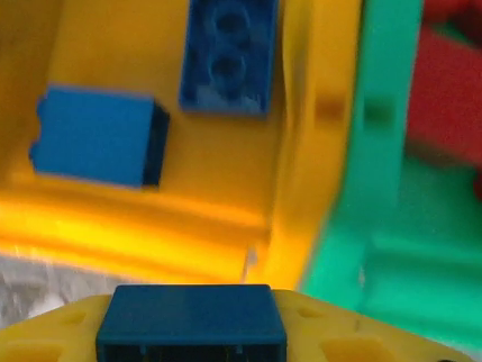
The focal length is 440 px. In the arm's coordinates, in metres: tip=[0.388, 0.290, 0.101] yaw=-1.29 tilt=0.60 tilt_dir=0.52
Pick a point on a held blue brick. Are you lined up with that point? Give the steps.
Held blue brick: pixel (191, 334)
Where the gripper would land if lowered straight down: (191, 315)
Gap right in the image ≈ 0.004 m
Gap up in the image ≈ 0.002 m
Image right, in the arm's axes = (cos(yaw), sin(yaw)) = (cos(-1.29), sin(-1.29)) = (0.277, -0.961)
Image up, in the arm's axes = (-sin(yaw), cos(yaw)) = (0.961, 0.277)
Move = gap right * image right + gap up * image up = 0.004 * (0.277, -0.961) + 0.002 * (0.961, 0.277) = (0.003, -0.003) m
Target = tip + move = (0.388, 0.290) + (0.003, -0.003) = (0.391, 0.287) m
Distance to move = sqrt(0.003^2 + (-0.003)^2) = 0.004 m
Lined up (within 0.02 m)? 0.004 < 0.02, so yes
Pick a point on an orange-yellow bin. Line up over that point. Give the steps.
Orange-yellow bin: pixel (107, 222)
Where the gripper would land if lowered straight down: (191, 315)
Gap right in the image ≈ -0.031 m
Gap up in the image ≈ 0.018 m
Image right, in the arm's axes = (cos(yaw), sin(yaw)) = (cos(-1.29), sin(-1.29)) = (0.277, -0.961)
Image up, in the arm's axes = (-sin(yaw), cos(yaw)) = (0.961, 0.277)
Move = gap right * image right + gap up * image up = -0.031 * (0.277, -0.961) + 0.018 * (0.961, 0.277) = (0.009, 0.035) m
Target = tip + move = (0.388, 0.290) + (0.009, 0.035) = (0.397, 0.325) m
Distance to move = sqrt(0.009^2 + 0.035^2) = 0.036 m
Lined up before the move (within 0.02 m)? 0.036 >= 0.02, so no
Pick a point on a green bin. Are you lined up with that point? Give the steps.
Green bin: pixel (399, 250)
Where the gripper would land if lowered straight down: (191, 315)
Gap right in the image ≈ 0.054 m
Gap up in the image ≈ 0.008 m
Image right, in the arm's axes = (cos(yaw), sin(yaw)) = (cos(-1.29), sin(-1.29)) = (0.277, -0.961)
Image up, in the arm's axes = (-sin(yaw), cos(yaw)) = (0.961, 0.277)
Move = gap right * image right + gap up * image up = 0.054 * (0.277, -0.961) + 0.008 * (0.961, 0.277) = (0.023, -0.050) m
Target = tip + move = (0.388, 0.290) + (0.023, -0.050) = (0.411, 0.240) m
Distance to move = sqrt(0.023^2 + (-0.050)^2) = 0.055 m
Lined up (within 0.02 m)? 0.055 >= 0.02, so no
